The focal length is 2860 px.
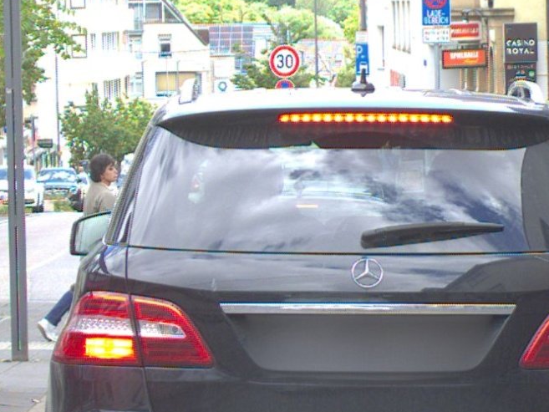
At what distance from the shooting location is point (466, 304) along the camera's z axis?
26.4ft

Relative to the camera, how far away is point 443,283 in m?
8.05

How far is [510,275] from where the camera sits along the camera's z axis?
815 centimetres

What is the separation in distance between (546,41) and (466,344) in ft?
167

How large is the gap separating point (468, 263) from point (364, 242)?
302mm

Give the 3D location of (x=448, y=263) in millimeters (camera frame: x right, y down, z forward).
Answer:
(492, 163, 8123)

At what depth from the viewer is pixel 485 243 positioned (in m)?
8.13

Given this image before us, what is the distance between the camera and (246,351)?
26.4ft

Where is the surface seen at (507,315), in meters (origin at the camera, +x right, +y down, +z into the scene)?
(0.66, 0.31, 8.04)

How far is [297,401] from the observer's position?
7.84m

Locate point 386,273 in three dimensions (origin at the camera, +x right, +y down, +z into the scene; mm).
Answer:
(314, 189, 8044)

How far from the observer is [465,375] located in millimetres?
8045

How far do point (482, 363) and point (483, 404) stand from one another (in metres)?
0.11

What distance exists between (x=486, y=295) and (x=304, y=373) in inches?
22.4

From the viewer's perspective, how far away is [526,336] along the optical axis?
802 centimetres

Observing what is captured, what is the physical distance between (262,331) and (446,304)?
1.71 ft

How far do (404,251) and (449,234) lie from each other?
0.17m

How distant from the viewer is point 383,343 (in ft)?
26.5
